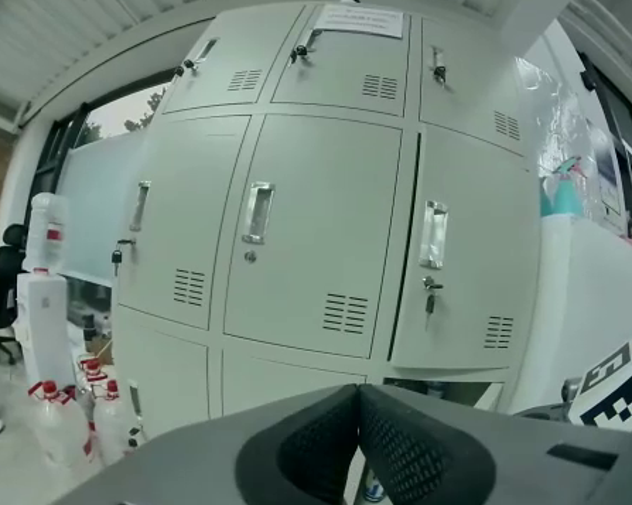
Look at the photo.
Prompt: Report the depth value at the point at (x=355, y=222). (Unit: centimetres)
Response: 36cm

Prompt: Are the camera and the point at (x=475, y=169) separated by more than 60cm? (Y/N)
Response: N

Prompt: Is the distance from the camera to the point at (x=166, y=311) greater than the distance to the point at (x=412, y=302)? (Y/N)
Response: Y

